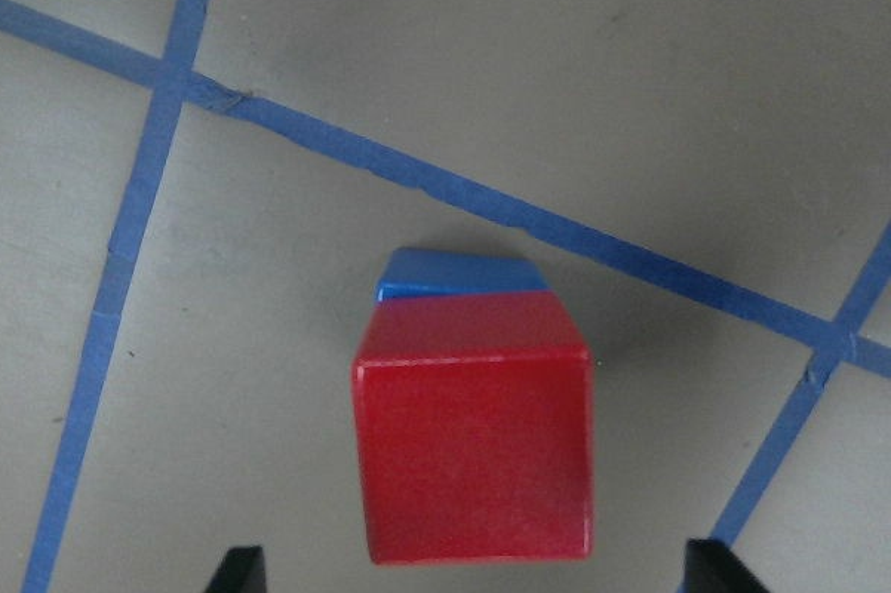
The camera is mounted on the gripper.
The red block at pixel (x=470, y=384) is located 0.05 m from the end effector's fingertips.
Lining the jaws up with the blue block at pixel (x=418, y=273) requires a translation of 0.01 m left and 0.06 m up.
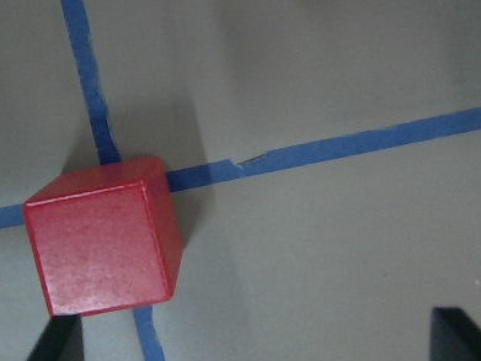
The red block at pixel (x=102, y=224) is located 0.08 m from the end effector's fingertips.
